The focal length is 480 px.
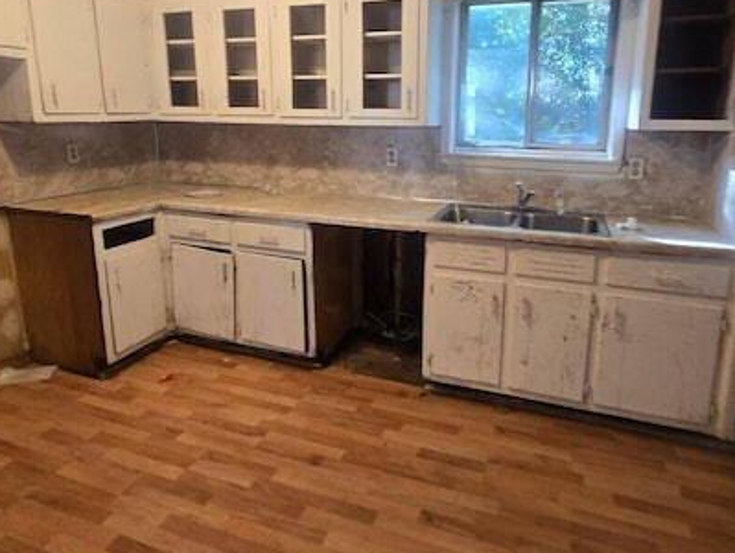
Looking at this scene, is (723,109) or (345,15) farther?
(345,15)

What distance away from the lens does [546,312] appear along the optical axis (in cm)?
227

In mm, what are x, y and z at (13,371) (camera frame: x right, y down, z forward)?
(-1965, 499, 2859)

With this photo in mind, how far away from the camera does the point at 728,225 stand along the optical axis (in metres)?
2.10

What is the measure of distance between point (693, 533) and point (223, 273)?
8.07 feet

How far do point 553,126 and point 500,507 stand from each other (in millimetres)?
1951

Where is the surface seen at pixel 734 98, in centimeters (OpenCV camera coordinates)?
(159, -77, 192)

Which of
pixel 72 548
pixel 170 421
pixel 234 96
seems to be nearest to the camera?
pixel 72 548

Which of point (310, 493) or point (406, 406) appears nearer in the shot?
point (310, 493)

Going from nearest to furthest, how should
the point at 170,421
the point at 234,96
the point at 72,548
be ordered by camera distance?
the point at 72,548
the point at 170,421
the point at 234,96

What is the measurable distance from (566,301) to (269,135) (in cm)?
220

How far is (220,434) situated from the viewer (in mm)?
2361

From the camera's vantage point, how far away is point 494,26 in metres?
2.59

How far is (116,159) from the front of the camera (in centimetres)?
334

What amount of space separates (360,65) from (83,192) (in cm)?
197

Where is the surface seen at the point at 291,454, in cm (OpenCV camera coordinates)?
(-32, 75, 222)

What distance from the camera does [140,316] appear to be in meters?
2.90

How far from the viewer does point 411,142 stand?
288cm

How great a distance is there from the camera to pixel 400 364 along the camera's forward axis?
9.55 ft

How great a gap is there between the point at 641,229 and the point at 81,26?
3.20 m

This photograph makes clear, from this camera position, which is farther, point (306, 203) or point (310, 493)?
point (306, 203)

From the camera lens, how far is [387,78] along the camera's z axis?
2.57m

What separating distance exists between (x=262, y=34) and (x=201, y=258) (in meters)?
1.39
